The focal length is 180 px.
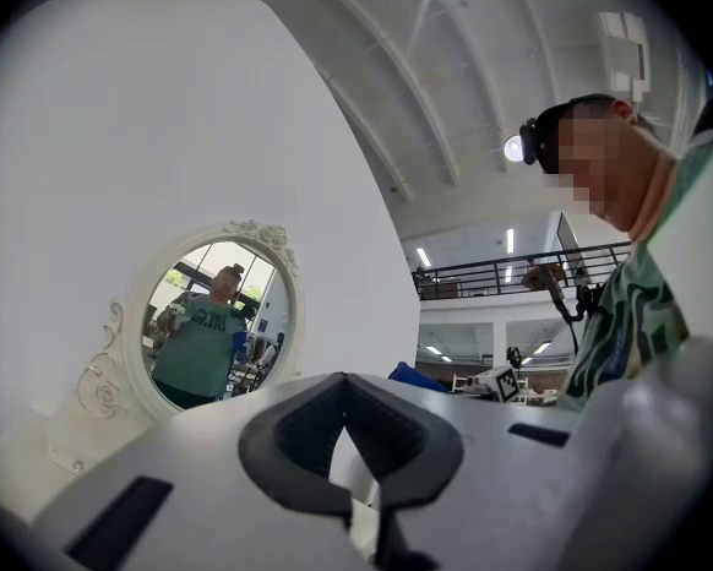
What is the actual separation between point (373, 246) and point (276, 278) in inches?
29.97

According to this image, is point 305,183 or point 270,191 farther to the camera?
point 305,183

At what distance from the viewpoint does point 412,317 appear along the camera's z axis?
1756mm

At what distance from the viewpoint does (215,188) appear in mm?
459

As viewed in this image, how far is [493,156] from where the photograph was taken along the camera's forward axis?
3.590 metres

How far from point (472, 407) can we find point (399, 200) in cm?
591.0

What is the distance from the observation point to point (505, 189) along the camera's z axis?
398.1 cm

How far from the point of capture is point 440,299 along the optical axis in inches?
151.94

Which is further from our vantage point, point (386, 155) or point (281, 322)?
point (386, 155)

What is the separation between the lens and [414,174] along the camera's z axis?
14.628 feet

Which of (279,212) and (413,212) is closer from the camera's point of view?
(279,212)

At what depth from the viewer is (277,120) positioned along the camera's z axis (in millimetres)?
666

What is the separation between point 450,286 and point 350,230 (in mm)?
3742

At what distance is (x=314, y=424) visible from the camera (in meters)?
0.077

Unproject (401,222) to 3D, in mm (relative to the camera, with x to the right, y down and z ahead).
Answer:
(1343, -1875, 5287)

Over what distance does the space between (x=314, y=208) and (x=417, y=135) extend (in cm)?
467.7

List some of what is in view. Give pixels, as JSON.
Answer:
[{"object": "mirror", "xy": [216, 319]}]

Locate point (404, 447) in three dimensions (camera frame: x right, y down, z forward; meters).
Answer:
(0.022, 0.069, 0.063)
